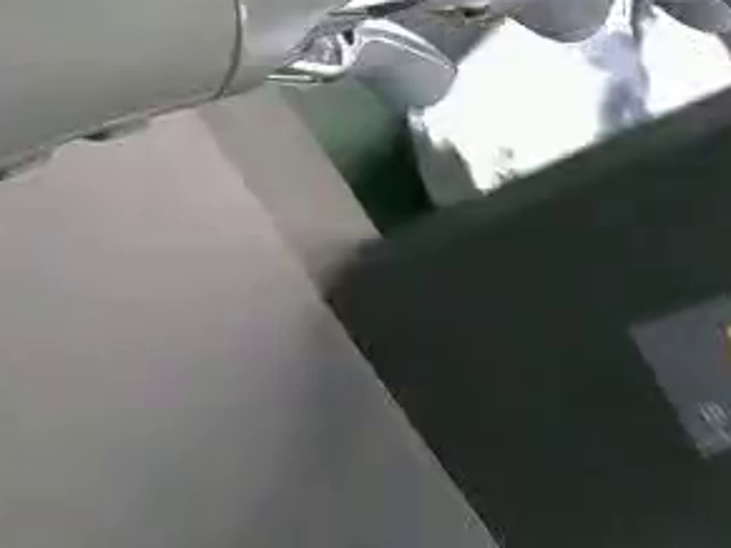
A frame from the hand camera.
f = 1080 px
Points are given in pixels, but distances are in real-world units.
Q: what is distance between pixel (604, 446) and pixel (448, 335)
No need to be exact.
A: Approx. 56 millimetres.
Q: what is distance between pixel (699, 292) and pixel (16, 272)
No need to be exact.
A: Approx. 161 millimetres.
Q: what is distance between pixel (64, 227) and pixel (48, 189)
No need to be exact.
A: Approx. 9 millimetres.
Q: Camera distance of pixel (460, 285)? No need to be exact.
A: Approx. 302 millimetres.
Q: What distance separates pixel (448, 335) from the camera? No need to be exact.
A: Approx. 313 millimetres.
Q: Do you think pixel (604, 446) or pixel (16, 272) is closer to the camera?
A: Pixel (16, 272).
